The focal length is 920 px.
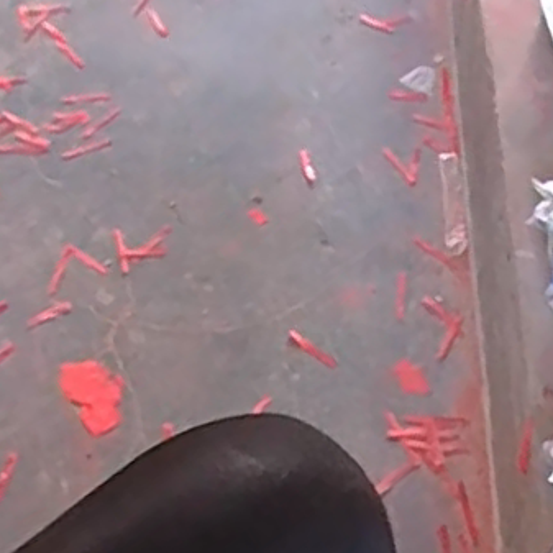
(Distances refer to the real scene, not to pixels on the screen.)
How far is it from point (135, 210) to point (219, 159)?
0.395ft

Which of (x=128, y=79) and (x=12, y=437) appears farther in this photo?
(x=128, y=79)

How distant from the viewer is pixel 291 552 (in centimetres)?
37.9

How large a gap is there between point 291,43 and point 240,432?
34.79 inches

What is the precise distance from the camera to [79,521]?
0.399 meters

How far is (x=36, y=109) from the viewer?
3.766ft

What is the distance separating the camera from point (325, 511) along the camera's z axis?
0.380 metres

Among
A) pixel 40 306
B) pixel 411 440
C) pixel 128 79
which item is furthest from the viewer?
pixel 128 79

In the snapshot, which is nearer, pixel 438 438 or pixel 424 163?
pixel 438 438

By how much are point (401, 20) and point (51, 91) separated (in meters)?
0.462

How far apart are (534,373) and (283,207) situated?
0.413 meters

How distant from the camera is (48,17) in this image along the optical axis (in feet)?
4.081

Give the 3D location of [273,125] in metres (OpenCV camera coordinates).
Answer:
(-0.004, -0.184, 1.120)

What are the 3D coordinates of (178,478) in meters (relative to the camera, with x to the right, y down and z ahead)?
(-0.041, 0.084, 0.385)

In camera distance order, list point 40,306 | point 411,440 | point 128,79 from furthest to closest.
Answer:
point 128,79 > point 40,306 > point 411,440

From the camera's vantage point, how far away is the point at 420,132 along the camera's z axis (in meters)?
1.098

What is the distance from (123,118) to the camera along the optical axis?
1.136 metres

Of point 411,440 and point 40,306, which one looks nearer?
point 411,440

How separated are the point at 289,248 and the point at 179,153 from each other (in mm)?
190

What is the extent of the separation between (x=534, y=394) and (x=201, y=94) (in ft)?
2.024

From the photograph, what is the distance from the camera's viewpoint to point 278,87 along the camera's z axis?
1151 mm

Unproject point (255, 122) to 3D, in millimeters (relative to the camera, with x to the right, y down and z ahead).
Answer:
(-26, -189, 1125)

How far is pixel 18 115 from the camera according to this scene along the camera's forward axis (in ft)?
3.780
